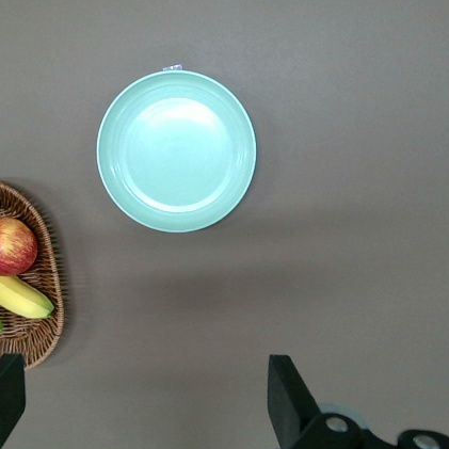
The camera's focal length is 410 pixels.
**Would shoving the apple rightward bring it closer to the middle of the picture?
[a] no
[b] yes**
b

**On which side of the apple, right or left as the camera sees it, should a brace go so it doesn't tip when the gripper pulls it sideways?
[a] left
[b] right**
b

